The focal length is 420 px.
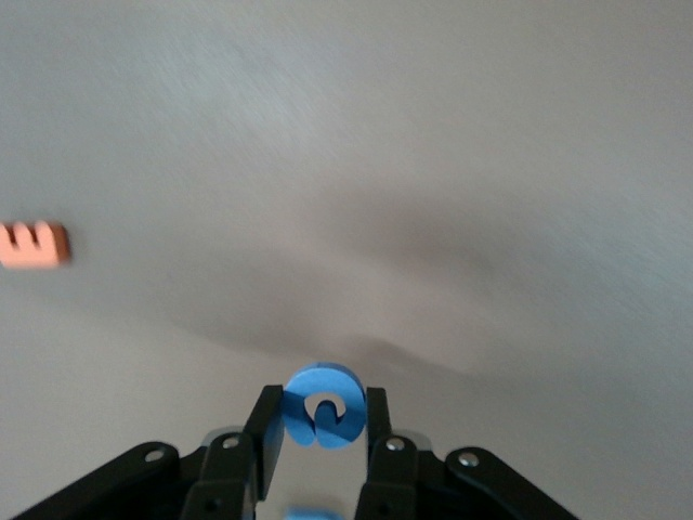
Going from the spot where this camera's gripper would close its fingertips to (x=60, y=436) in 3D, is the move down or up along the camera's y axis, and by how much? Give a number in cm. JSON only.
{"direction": "down", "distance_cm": 3.4}

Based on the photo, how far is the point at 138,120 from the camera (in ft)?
0.625

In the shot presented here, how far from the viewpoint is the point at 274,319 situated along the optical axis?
20.5cm

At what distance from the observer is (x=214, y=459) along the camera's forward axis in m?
0.108

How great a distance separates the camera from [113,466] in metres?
0.105

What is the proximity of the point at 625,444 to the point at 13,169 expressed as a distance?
325mm

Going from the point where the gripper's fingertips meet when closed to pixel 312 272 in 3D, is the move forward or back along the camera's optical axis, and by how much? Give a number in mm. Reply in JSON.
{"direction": "forward", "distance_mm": 34}

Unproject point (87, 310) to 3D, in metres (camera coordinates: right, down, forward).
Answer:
(-0.135, 0.024, 0.214)

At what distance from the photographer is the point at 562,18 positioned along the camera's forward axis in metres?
0.165

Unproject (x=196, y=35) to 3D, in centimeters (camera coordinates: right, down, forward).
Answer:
(-6.6, -9.9, 18.0)

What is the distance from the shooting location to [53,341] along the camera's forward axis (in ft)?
0.722

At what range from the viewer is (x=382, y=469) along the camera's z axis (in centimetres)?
10.4

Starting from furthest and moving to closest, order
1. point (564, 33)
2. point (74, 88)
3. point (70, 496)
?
1. point (74, 88)
2. point (564, 33)
3. point (70, 496)

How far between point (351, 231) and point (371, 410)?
0.270ft

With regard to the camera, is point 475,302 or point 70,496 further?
point 475,302

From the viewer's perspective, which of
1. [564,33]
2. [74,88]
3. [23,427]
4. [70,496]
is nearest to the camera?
[70,496]

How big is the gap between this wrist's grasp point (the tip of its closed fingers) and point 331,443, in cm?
1.8

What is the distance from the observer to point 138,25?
18.2cm

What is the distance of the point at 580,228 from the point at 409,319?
0.085 m

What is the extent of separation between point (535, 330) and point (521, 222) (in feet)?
0.168

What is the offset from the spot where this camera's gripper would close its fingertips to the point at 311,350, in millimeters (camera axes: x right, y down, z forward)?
(-9, -20, 42)

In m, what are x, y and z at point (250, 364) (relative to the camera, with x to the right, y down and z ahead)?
(-0.050, 0.050, 0.211)

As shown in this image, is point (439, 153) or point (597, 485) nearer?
point (439, 153)

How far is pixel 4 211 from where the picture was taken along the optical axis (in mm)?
207

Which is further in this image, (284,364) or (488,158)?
(284,364)

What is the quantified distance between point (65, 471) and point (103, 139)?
18.8 centimetres

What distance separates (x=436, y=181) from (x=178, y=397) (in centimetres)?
17.0
